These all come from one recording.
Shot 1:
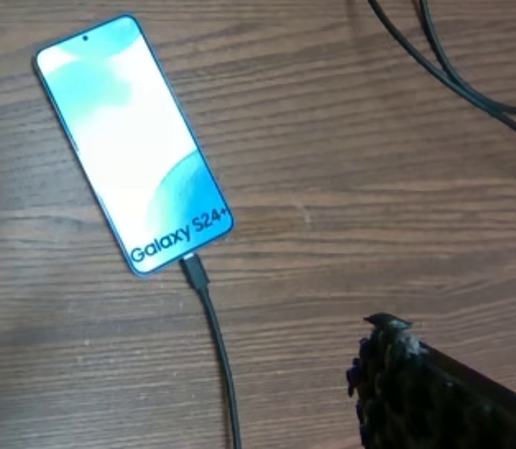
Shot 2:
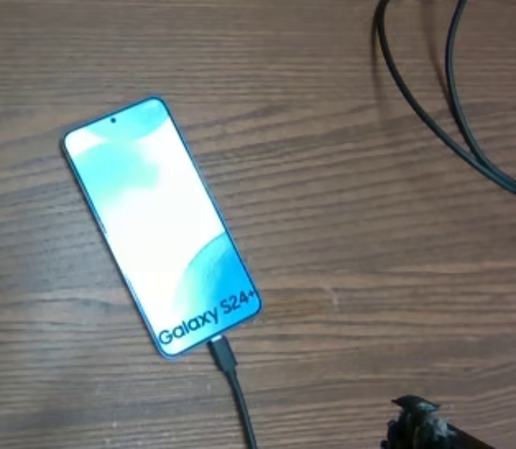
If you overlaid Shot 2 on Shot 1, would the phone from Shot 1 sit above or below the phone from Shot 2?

Above.

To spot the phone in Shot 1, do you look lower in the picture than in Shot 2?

No.

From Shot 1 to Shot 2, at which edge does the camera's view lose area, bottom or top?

Bottom.

